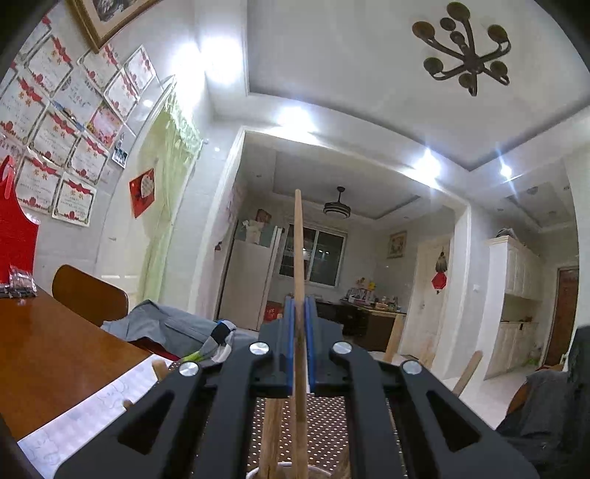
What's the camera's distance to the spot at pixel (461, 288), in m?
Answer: 2.34 m.
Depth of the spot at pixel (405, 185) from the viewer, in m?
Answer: Roughly 2.60 m from the viewpoint.
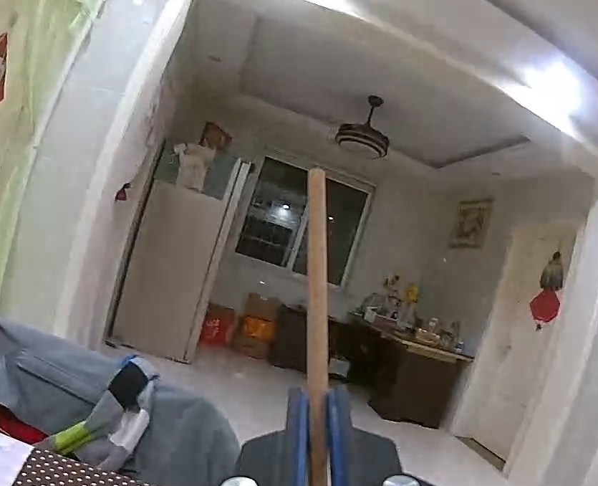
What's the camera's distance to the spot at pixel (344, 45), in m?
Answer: 3.03 m.
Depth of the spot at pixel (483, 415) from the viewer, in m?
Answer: Roughly 3.43 m from the viewpoint.
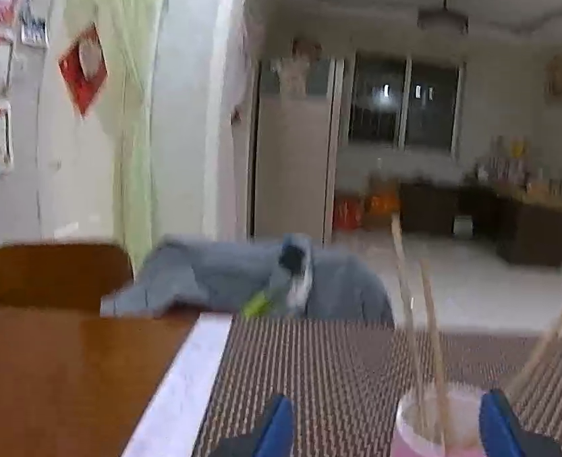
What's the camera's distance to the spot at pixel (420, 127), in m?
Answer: 4.59 m.
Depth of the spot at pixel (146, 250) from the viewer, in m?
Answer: Roughly 2.21 m from the viewpoint.
